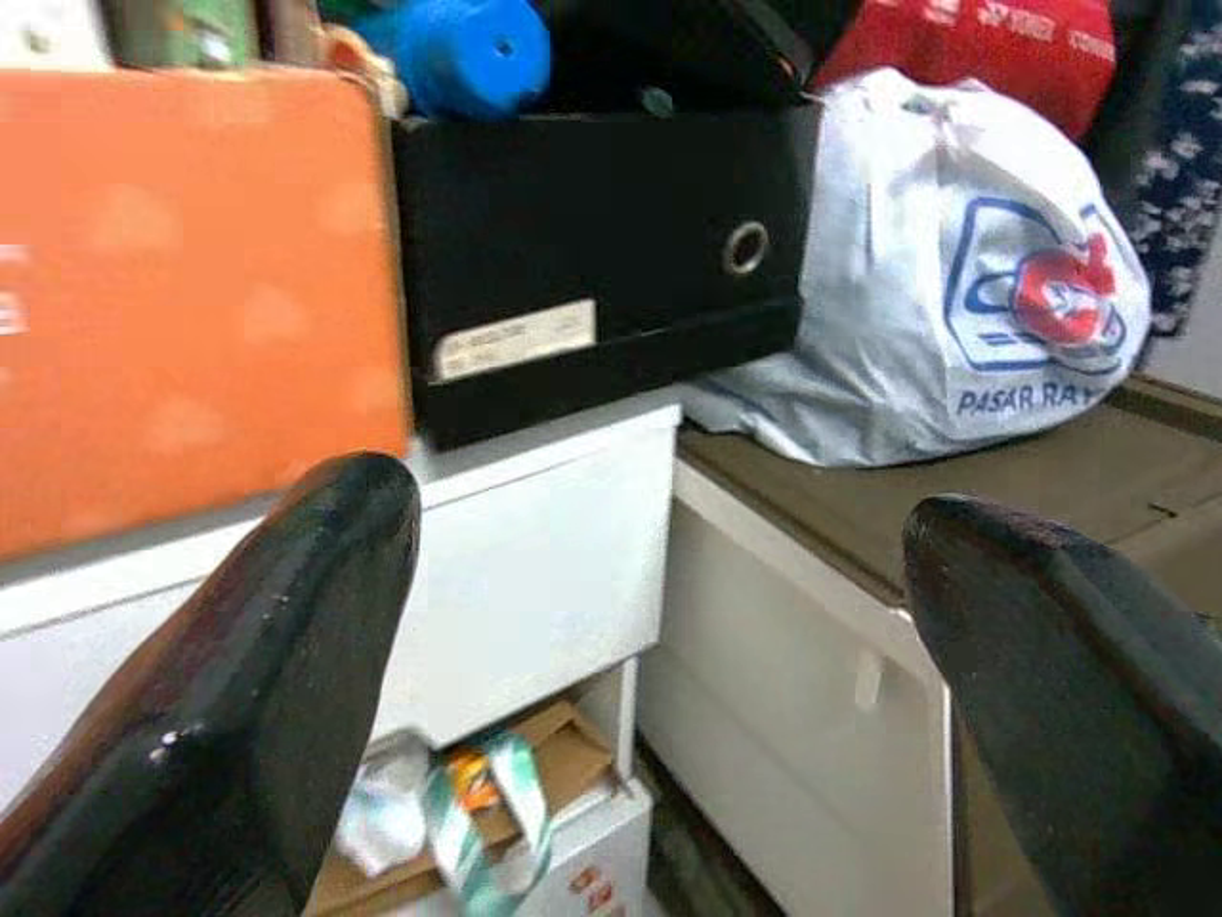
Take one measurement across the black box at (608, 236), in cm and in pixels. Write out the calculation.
Physical span ≈ 12.2 cm
Edge pixels: (604, 114), (614, 399)
Span in the image = √((614 − 604)² + (399 − 114)²) = 285 px
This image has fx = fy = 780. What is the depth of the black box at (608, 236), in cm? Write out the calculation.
Depth = focal length × physical span / span in the image = 780 × 12.2 / 285 = 33.4 cm
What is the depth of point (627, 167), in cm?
30.6
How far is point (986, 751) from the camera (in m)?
0.08
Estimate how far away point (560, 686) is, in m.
0.45
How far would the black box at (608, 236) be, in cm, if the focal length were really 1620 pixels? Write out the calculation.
Depth = focal length × physical span / span in the image = 1620 × 12.2 / 285 = 69.3 cm
